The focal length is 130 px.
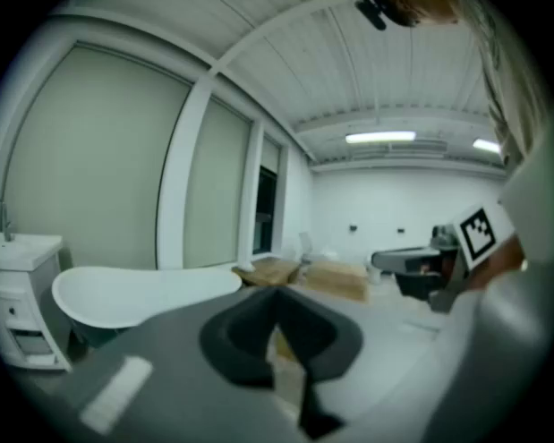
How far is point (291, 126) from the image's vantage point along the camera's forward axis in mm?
2017

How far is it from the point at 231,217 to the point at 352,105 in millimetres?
2391

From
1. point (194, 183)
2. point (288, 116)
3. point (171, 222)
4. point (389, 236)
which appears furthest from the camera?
point (389, 236)

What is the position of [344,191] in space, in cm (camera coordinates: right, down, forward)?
(167.2, -73.3, 311.9)

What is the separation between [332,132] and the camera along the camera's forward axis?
223.0 centimetres

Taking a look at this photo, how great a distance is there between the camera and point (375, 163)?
239.7 cm

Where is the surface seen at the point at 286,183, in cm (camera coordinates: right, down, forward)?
(17.8, -67.8, 236.8)

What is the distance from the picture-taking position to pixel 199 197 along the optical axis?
1297mm

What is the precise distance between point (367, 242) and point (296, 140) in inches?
107.31

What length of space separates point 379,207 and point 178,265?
12.119 ft

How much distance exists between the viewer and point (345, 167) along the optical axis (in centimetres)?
288.4

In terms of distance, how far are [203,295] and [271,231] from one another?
5.257ft

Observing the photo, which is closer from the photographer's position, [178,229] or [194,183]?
[178,229]

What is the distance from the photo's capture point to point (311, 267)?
3.814 ft

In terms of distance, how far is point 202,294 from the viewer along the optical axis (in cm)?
107.8

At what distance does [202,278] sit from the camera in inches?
44.88

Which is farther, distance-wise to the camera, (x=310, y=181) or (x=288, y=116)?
(x=310, y=181)

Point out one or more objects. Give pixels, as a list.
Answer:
- bathtub (135, 293)
